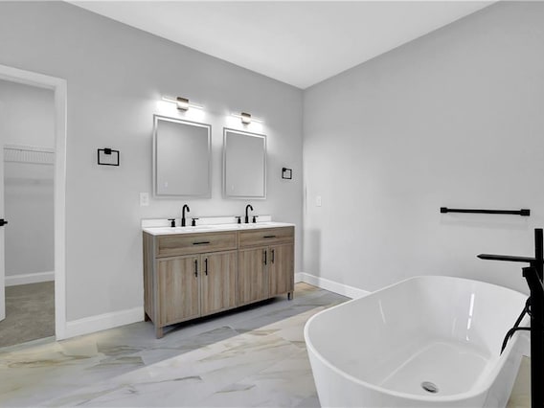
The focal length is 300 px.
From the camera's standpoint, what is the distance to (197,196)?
3.13m

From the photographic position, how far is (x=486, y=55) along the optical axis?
2342 mm

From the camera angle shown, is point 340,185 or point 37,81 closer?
point 37,81

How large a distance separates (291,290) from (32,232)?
3.46 m

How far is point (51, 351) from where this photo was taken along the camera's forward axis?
2.22m

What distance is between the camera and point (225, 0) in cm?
232

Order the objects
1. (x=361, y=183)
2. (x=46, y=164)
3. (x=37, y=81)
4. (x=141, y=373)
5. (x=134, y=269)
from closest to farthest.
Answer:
(x=141, y=373) → (x=37, y=81) → (x=134, y=269) → (x=361, y=183) → (x=46, y=164)

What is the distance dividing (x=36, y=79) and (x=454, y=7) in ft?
10.9

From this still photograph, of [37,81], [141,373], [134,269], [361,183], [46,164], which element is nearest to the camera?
[141,373]

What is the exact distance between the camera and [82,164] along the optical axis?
248cm

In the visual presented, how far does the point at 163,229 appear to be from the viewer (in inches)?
108

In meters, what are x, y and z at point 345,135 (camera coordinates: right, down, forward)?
(0.87, -0.81, 3.50)

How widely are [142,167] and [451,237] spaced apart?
286 cm

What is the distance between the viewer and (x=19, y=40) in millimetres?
2221

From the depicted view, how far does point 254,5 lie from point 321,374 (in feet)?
8.47

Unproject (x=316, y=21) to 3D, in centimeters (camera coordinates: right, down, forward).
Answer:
(39, -159, 257)

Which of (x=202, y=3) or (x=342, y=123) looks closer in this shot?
(x=202, y=3)

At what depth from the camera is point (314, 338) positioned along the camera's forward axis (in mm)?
1511

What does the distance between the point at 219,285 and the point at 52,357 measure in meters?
1.30

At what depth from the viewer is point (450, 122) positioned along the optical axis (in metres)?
2.57

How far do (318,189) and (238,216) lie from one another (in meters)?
1.13

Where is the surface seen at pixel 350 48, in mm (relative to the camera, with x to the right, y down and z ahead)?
(793, -1576, 2994)

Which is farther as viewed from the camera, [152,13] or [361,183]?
[361,183]
